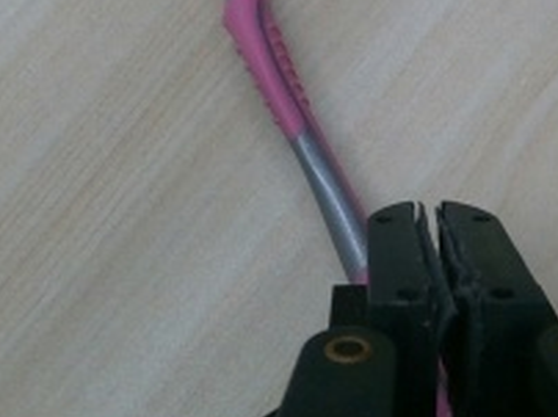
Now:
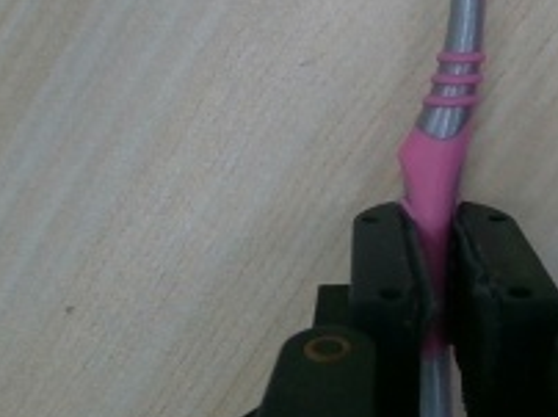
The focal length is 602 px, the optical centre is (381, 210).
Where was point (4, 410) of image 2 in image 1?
out of view
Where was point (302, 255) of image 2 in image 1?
[150, 89]
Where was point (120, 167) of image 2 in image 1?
[25, 27]
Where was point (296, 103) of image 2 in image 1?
out of view
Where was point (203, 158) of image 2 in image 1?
[86, 20]
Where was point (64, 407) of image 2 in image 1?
out of view
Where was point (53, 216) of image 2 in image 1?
out of view
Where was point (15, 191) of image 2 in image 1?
out of view
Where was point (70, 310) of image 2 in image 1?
out of view
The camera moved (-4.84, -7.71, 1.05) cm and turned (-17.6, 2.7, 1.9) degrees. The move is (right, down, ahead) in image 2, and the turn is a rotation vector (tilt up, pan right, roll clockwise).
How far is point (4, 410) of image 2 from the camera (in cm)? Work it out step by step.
Match in image 1: out of view, so can't triangulate
Estimated depth ≈ 12.1 cm
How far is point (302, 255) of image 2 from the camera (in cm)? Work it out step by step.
Match in image 1: (150, 89)
Lens distortion: small
With the camera's turn undone = (150, 89) rotated by (17.6, -2.7, -1.9) degrees = (79, -118)
Parallax in y = -118 - 255 = -373 px
Pixels from centre = -118 - 210 = -328 px
Depth = (focal length × move down - pixels from centre × move ahead) / parallax = (602 × (-7.71) - (-328) × 1.05) / (-373) = (-4641.42 - (-344.4)) / (-373) = -4297.02 / (-373) = 11.5 cm
